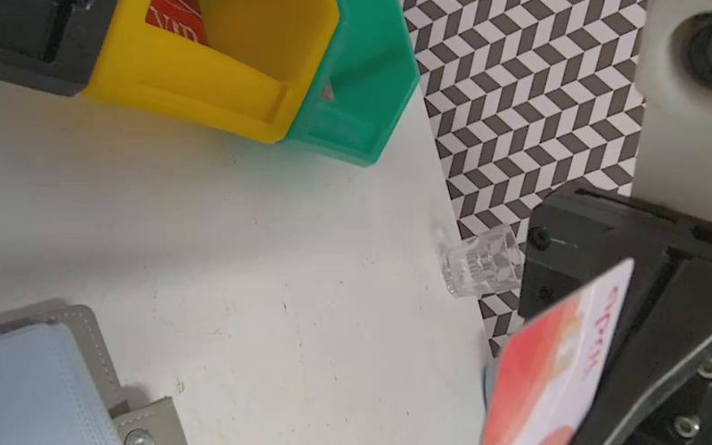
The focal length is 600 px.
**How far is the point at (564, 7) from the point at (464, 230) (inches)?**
10.7

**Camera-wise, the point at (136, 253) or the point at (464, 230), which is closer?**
point at (136, 253)

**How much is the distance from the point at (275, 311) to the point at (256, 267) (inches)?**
1.0

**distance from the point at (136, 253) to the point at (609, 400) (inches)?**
7.4

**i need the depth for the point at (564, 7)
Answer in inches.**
29.1

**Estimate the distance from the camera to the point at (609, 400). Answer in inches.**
5.5

